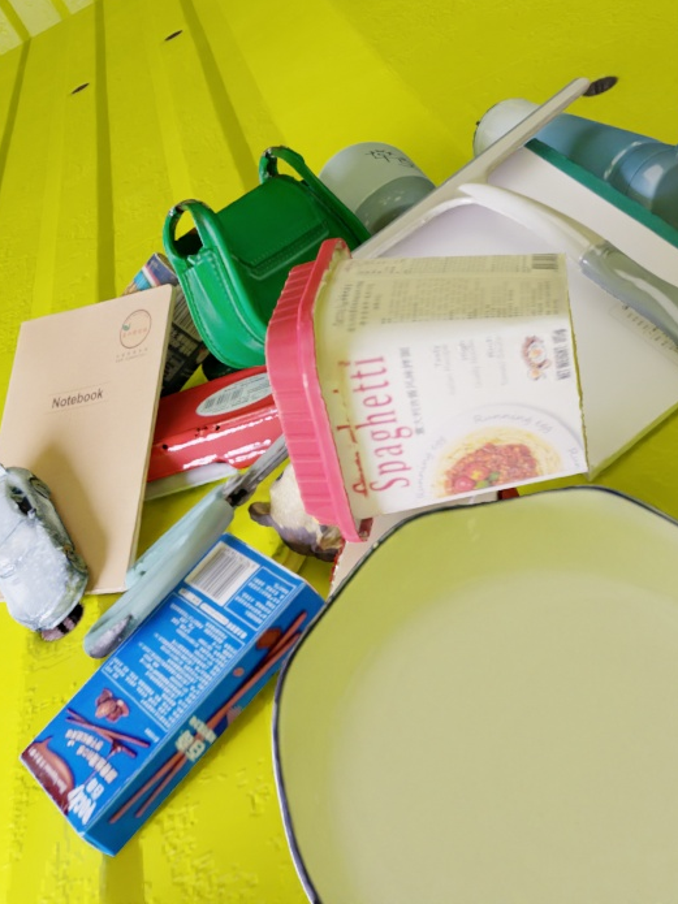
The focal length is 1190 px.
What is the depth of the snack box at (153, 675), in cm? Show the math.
Opposite edges: (283, 567), (62, 814)
Physical size: about 16.7 cm
Apparent size = sqrt((283 - 62)^2 + (814 - 567)^2) = 331 px
Distance from the camera = focal length * physical size / apparent size = 1190 * 16.7 / 331 = 60.0 cm
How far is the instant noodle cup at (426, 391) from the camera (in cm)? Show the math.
Opposite edges: (271, 391), (579, 391)
Physical size: about 13.6 cm
Apparent size = 579 - 271 = 308 px
Distance from the camera = focal length * physical size / apparent size = 1190 * 13.6 / 308 = 52.5 cm
